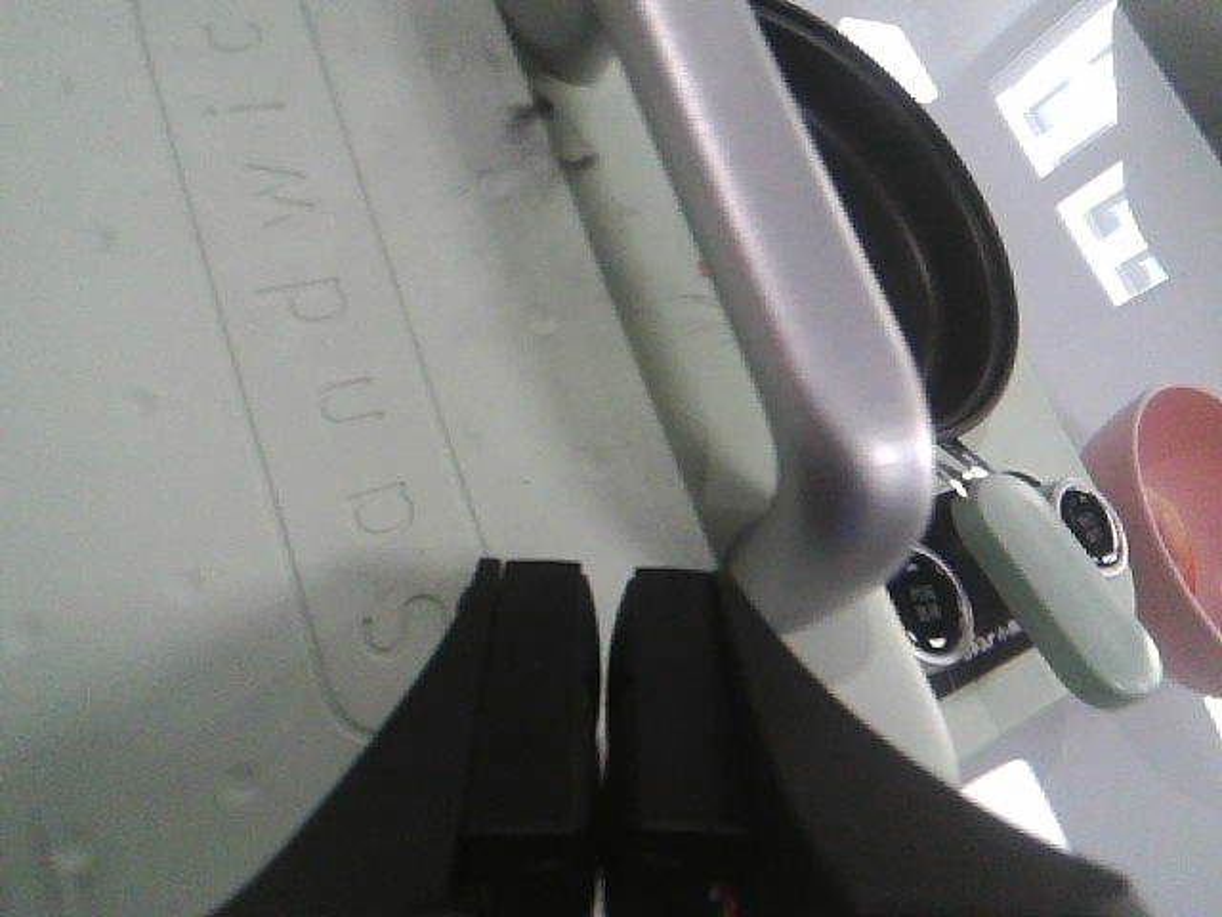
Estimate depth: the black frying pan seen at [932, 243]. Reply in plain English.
The camera is separated from the black frying pan seen at [932, 243] by 13.4 inches.
